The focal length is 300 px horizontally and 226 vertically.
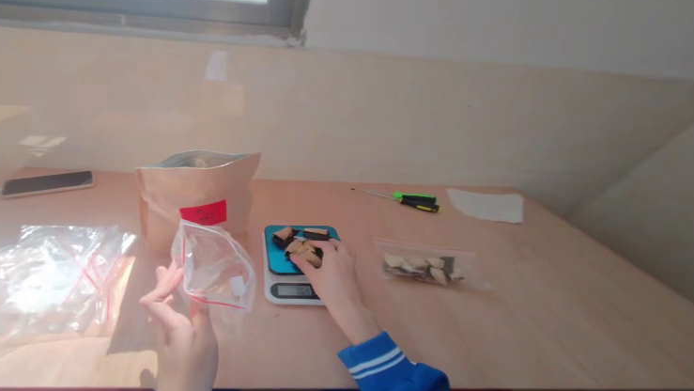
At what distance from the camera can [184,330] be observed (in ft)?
0.754

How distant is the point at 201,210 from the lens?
0.384 m

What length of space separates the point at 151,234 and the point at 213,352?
251mm

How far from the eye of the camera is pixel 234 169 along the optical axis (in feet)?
1.203

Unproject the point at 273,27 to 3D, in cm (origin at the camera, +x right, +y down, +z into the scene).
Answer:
(-12.3, -38.3, 48.2)

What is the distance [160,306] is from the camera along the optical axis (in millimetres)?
227

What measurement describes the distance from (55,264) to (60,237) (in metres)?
0.061

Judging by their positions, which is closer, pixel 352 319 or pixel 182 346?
pixel 182 346

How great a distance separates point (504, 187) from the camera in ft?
2.911

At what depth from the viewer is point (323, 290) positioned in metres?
0.374

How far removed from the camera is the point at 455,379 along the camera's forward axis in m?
0.405

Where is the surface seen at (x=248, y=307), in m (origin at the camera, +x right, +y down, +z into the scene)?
(-0.095, 0.144, 0.280)

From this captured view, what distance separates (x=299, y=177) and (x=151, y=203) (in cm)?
42.3

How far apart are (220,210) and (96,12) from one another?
49.0 centimetres

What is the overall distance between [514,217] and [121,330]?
2.576 feet

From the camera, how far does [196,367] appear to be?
0.224 m

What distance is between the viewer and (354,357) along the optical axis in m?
0.320

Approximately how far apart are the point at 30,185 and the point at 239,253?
56.2 centimetres

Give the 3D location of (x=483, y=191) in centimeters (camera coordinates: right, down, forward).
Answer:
(31.9, -1.7, 87.8)
